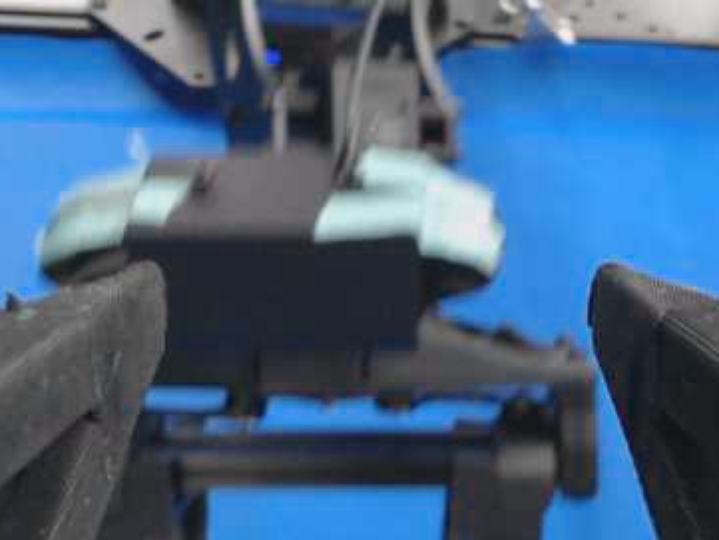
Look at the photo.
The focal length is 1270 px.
* **farther one between the spot at pixel (301, 317) and the spot at pixel (126, 52):** spot at pixel (126, 52)
* **farther one between the spot at pixel (496, 349) and the spot at pixel (666, 132):** spot at pixel (666, 132)
* **farther one between the spot at pixel (580, 156) and the spot at pixel (480, 373):** spot at pixel (580, 156)
* **estimated depth of the spot at pixel (618, 535) (millimetres):** 495
* **distance the spot at pixel (666, 132) to the spot at pixel (480, 373) (millimetres):** 396
